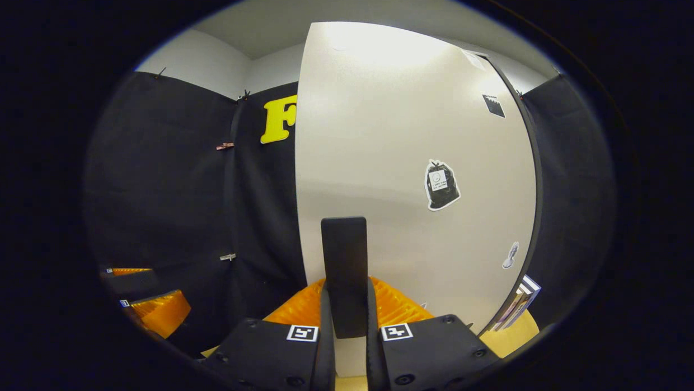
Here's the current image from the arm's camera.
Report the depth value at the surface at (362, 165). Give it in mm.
Roughly 157 mm
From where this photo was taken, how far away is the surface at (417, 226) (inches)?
Roughly 6.1 in
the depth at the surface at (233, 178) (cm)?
Roughly 74.9 cm
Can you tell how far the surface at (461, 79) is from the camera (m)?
Roughly 0.141 m
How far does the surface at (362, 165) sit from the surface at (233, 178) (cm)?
Roughly 82.3 cm
